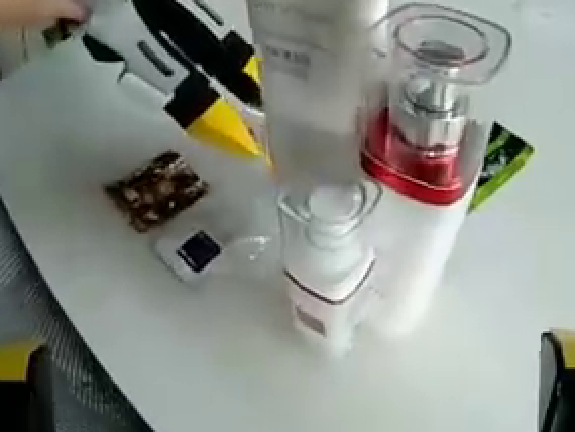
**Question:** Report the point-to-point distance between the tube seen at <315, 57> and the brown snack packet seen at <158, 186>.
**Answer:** The distance is about 0.200 m.

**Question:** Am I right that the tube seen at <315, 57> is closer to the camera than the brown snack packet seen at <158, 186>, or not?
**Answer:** Yes

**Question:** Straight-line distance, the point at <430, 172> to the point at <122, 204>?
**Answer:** About 0.236 m.

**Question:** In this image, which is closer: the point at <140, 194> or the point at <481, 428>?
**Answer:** The point at <481, 428> is closer to the camera.

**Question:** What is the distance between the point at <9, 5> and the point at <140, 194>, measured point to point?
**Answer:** Best guess: 0.162 m.

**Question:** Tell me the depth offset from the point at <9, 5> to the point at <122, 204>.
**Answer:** Close to 0.109 m.

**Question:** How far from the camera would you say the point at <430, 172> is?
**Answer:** About 0.124 m from the camera.

